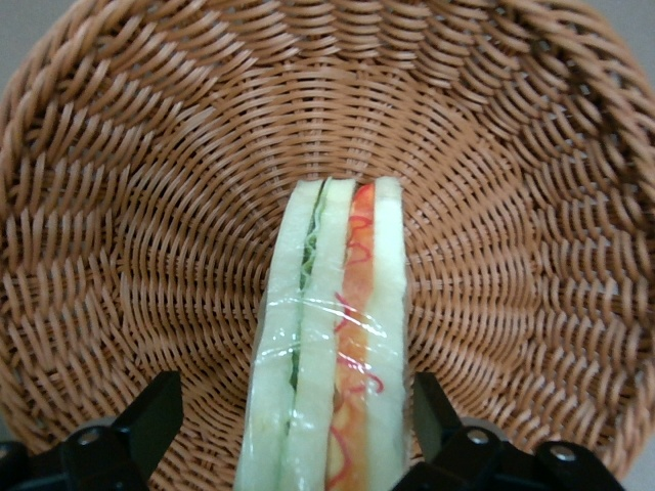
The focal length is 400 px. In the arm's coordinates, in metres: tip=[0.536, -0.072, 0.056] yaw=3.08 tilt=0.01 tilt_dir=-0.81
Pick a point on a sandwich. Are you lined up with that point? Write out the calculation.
Sandwich: at (328, 349)
Spot straight below the gripper: (300, 377)
Offset right in the picture ~ 0.012 m
Offset up in the picture ~ 0.024 m
Picture right, in the arm's axes = (cos(yaw), sin(yaw)) = (cos(3.08), sin(3.08)) = (-0.998, 0.062)
Picture up, in the arm's axes = (-sin(yaw), cos(yaw)) = (-0.062, -0.998)
Move = offset right * picture right + offset up * picture up = 0.012 * (-0.998, 0.062) + 0.024 * (-0.062, -0.998) = (-0.013, -0.023) m
Goal = tip + move = (0.536, -0.072) + (-0.013, -0.023) = (0.523, -0.095) m
Distance to move = sqrt((-0.013)**2 + (-0.023)**2) = 0.026 m
Lined up (within 0.02 m)? 0.026 >= 0.02, so no
